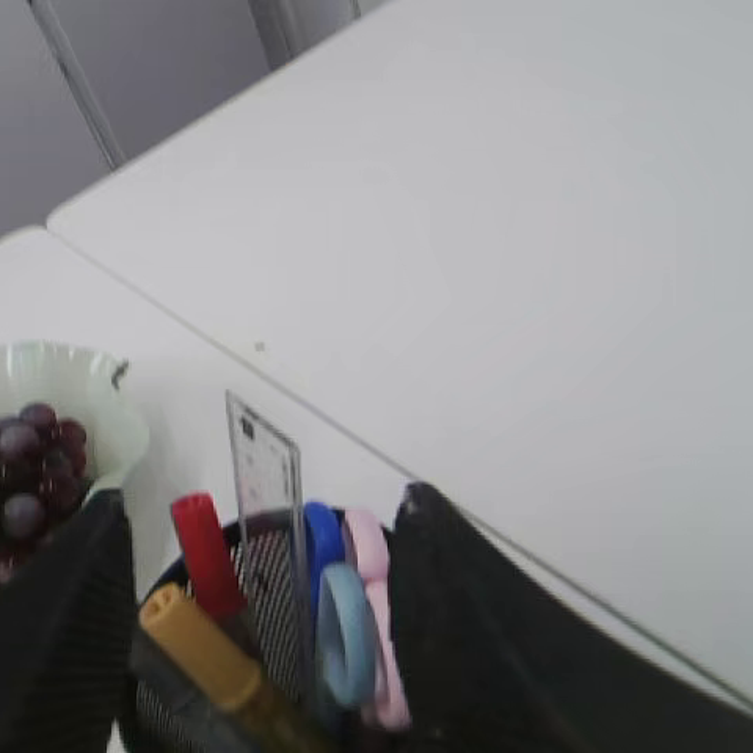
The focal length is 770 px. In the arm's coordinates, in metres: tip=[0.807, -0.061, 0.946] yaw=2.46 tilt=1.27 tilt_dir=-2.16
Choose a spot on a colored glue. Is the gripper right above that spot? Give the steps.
Colored glue: pixel (349, 636)
Going straight down, the gripper lands at: (339, 680)
Error right in the picture ≈ 0.004 m
Error up in the picture ≈ 0.006 m
Picture right, in the arm's axes = (cos(yaw), sin(yaw)) = (cos(2.46), sin(2.46)) = (-0.777, 0.630)
Picture up, in the arm's axes = (-sin(yaw), cos(yaw)) = (-0.630, -0.777)
Move = error right × picture right + error up × picture up = 0.004 × (-0.777, 0.630) + 0.006 × (-0.630, -0.777) = (-0.007, -0.002) m
New position = tip + move = (0.807, -0.061) + (-0.007, -0.002) = (0.800, -0.063) m
Length of the move = √((-0.007)² + (-0.002)²) = 0.007 m
Lined up (within 0.02 m)? 0.007 < 0.02, so yes
